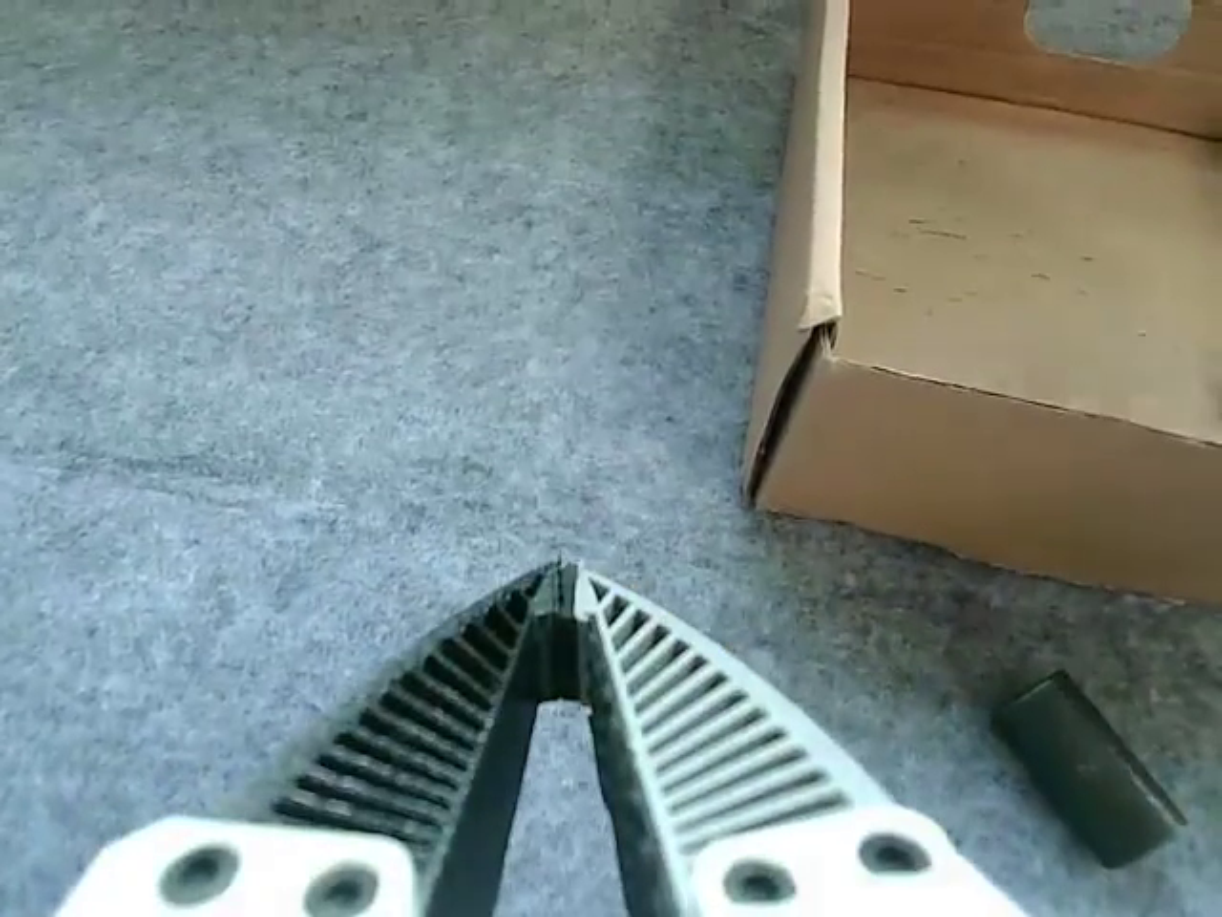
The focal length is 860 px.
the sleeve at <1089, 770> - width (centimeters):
2
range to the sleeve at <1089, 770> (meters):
0.16
